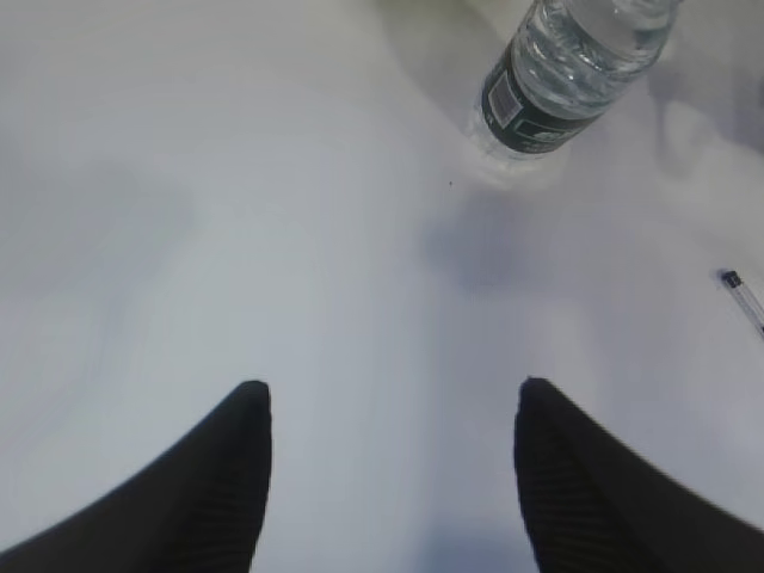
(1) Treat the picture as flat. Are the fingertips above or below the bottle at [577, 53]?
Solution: below
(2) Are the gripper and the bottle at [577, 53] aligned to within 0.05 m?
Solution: nope
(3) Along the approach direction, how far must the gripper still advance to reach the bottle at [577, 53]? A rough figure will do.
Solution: approx. 0.17 m
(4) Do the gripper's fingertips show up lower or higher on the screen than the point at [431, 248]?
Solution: lower
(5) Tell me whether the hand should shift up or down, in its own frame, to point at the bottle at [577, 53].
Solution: up
